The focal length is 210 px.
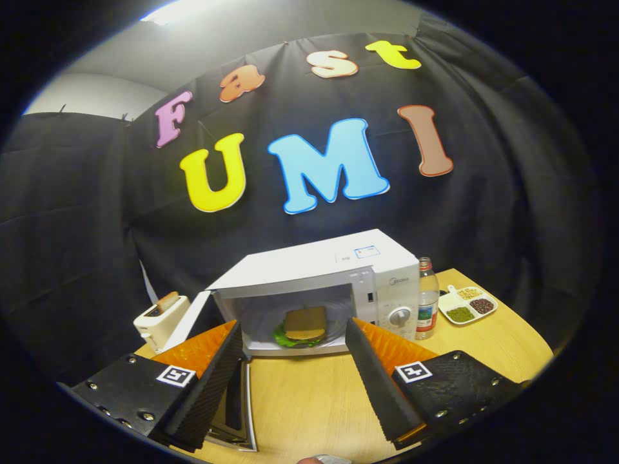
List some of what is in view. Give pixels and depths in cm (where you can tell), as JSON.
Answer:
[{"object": "cream toaster", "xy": [161, 319], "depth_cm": 39.2}, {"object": "wooden table", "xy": [314, 399]}, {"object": "white microwave", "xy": [320, 261], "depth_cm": 38.6}, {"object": "clear bottle", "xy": [426, 299]}]

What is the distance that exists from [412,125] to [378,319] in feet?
2.164

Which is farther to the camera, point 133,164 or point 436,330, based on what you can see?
point 133,164

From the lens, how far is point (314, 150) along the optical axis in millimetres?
633

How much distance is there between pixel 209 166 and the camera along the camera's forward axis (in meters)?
0.719

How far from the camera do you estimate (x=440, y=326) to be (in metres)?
0.372

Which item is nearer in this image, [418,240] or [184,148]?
[418,240]

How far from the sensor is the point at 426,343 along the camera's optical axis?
0.337m

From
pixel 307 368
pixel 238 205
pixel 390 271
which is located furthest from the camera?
pixel 238 205

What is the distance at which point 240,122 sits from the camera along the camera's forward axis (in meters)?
0.675

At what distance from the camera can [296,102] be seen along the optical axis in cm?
61.8

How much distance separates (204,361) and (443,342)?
457 millimetres

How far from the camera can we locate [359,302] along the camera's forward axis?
0.309m

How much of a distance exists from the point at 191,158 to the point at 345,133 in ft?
1.989

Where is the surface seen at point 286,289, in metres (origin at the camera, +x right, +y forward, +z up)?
(-0.035, 0.317, -0.103)

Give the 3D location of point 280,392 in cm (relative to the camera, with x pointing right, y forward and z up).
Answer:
(-4.8, 28.5, -35.0)

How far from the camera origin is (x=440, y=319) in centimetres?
39.6

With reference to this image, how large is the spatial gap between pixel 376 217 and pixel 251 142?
0.526m
